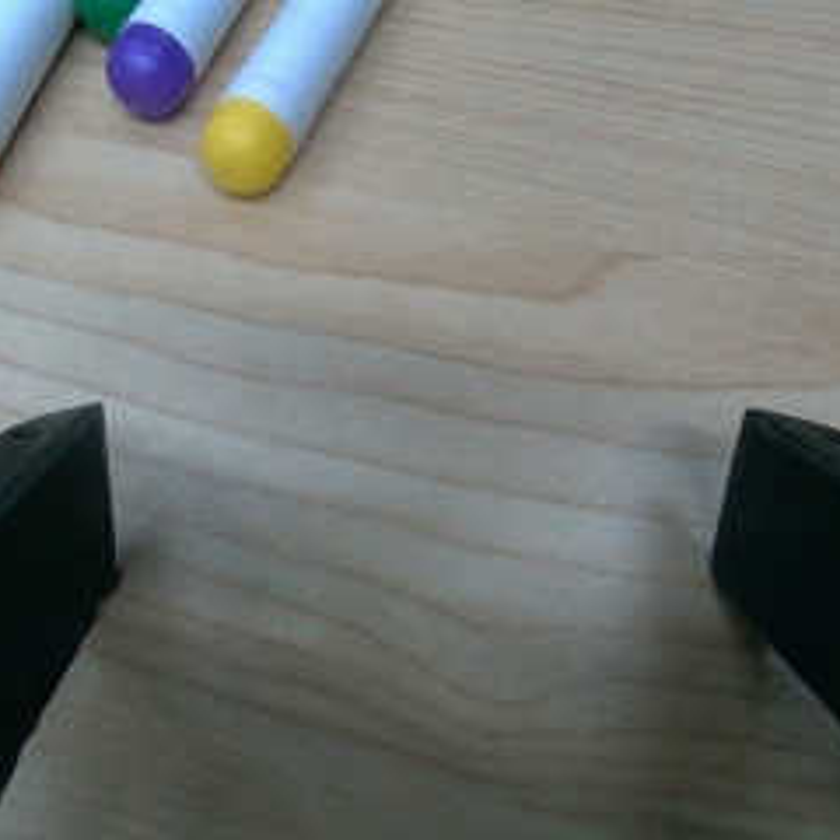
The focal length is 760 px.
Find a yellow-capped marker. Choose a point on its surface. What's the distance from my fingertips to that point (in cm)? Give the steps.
Where the fingertips would meet: at (398, 463), depth ≈ 11.2 cm
Yellow-capped marker: at (271, 106), depth ≈ 12.4 cm
Forward = object depth − fingertip depth = 12.4 − 11.2 = 1.2 cm
Right of the fingertips ≈ -2.0 cm
Down from the fingertips ≈ -5.8 cm
Total distance = √(forward² + right² + down²) = √(1.2² + (-2.0)² + (-5.8)²) = 6.3 cm
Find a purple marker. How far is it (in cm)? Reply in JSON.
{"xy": [155, 57], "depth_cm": 13.1}
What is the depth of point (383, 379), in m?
0.116
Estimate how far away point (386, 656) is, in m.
0.098
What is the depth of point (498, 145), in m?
0.138
